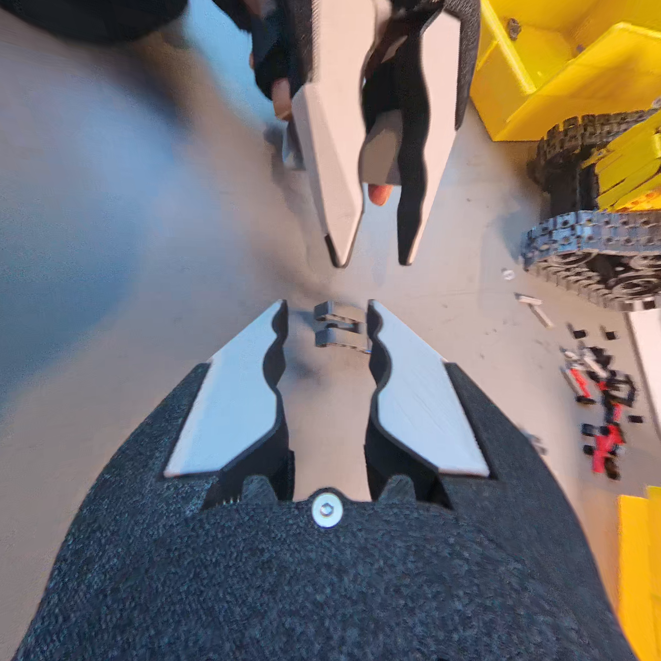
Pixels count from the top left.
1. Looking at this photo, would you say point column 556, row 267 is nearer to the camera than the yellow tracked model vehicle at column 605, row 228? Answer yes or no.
no
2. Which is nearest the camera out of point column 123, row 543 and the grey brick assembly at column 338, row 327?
point column 123, row 543
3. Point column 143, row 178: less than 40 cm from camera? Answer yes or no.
yes
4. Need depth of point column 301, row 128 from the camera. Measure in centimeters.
10.5 cm
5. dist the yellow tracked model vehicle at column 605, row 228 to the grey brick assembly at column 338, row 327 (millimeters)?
229 mm
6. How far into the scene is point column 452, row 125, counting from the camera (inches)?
5.1 in
